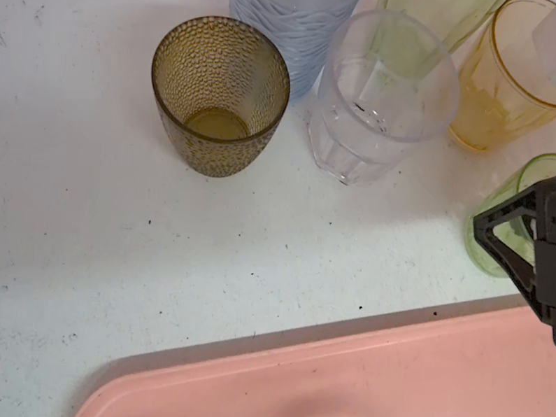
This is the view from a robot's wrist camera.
### For this image, determine the depth of pixel (317, 391).
Approximately 29.6 centimetres.

### How far does the camera sit from pixel (501, 102)?
Looks like 30.3 centimetres.

### Report the depth value at pixel (59, 80).
About 33.3 centimetres from the camera.

### How far does pixel (229, 403) sit from pixel (317, 391)?
Estimated: 5.5 centimetres.

### what is distance of pixel (229, 403) to the camera
About 28.6 centimetres from the camera.

### Tell me if pixel (260, 73) is nearer to the camera than 20 centimetres. Write 1 for yes and 0 for no.
0

